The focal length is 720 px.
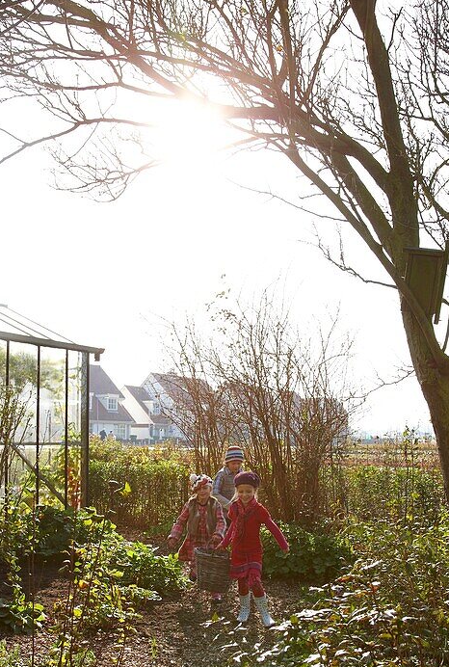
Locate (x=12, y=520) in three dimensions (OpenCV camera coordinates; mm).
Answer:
(-2447, 2158, 8034)

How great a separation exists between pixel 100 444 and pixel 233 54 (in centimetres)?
1158

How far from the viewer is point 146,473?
12.3m

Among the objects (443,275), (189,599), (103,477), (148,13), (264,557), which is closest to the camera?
(443,275)

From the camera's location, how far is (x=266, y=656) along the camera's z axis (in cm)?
272

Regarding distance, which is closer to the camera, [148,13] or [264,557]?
[148,13]

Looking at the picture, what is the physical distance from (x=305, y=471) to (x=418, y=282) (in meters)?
6.72

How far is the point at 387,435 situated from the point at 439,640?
598cm

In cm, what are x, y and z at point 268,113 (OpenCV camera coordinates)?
(22, -112, 381)

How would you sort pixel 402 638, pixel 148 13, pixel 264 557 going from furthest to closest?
pixel 264 557 > pixel 148 13 > pixel 402 638

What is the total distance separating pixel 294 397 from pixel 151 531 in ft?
10.9

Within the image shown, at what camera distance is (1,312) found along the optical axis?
11.5m

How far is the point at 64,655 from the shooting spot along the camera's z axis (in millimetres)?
2878

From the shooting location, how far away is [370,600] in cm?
287

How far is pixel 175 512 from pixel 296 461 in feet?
10.9

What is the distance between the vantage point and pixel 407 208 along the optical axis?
3.44 metres

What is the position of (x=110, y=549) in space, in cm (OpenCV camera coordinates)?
(-96, 182, 585)

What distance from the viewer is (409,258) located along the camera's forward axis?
3124 mm

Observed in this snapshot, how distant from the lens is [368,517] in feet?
26.4

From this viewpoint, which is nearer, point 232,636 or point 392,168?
point 392,168

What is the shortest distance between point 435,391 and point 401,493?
6.06 m

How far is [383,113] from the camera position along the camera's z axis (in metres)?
3.44

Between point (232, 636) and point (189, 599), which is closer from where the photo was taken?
point (232, 636)
